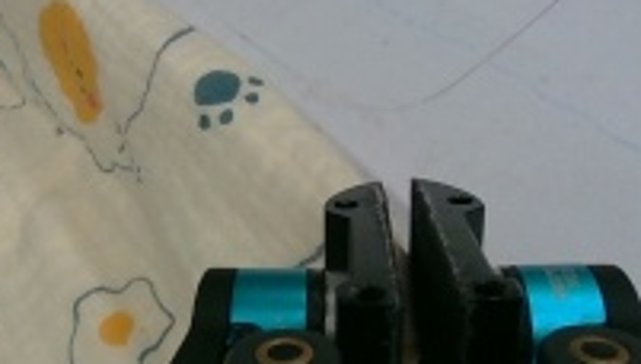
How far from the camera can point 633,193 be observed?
0.163 metres

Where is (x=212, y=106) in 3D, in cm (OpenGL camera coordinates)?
(-2.2, 1.5, -14.4)

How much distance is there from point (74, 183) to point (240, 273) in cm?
14.0

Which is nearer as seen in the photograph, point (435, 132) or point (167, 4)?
point (435, 132)

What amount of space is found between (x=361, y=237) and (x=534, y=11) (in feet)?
0.459

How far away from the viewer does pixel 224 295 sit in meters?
0.082

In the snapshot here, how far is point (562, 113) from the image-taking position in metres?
0.181

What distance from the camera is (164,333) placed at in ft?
0.562

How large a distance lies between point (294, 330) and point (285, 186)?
5.8 cm

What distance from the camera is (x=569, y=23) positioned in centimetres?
19.8

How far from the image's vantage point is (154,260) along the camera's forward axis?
7.24 inches

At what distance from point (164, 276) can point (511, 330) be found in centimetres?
12.2

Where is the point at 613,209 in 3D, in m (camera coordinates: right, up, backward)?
(0.069, -0.006, -0.162)

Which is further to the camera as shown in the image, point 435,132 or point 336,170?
point 435,132

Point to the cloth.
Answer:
(17, 75)

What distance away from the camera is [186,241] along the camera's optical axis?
16.4 cm

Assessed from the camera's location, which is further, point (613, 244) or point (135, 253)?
point (135, 253)

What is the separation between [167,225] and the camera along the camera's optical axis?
6.81 inches
